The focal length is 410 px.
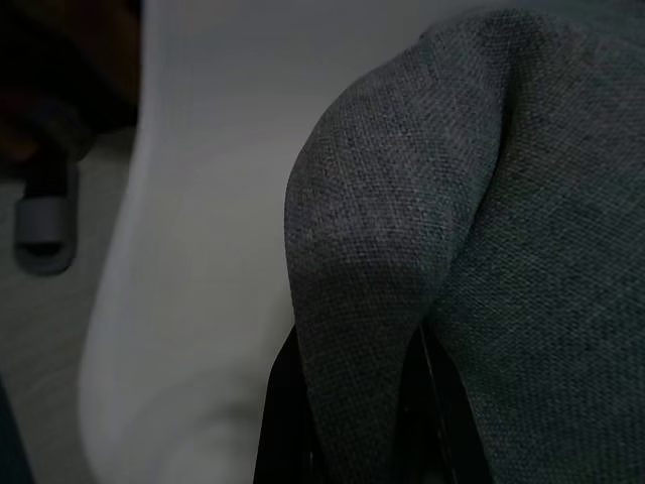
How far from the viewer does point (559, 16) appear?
0.09 m

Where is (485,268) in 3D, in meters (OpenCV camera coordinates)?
(0.035, 0.006, 0.088)

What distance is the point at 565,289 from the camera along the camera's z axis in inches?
3.19

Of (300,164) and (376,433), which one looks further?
(300,164)

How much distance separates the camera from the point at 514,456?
0.09 m

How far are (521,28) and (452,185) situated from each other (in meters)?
0.04

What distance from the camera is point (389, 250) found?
71 mm

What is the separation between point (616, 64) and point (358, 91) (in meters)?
0.05

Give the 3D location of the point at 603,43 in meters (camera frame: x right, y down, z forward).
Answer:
(0.059, -0.042, 0.087)

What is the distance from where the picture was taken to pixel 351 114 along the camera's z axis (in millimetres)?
86

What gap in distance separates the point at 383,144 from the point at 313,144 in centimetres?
1.6

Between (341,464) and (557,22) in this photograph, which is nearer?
(341,464)

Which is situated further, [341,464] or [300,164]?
[300,164]

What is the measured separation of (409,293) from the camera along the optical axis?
7.2 centimetres

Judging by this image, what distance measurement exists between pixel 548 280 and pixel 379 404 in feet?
0.14

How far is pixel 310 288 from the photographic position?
7.2 cm

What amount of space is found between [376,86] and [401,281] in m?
0.04

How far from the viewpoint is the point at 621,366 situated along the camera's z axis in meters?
0.08

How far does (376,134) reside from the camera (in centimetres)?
8.1

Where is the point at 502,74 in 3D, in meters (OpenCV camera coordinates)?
(0.041, -0.038, 0.093)

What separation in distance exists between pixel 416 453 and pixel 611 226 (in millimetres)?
58
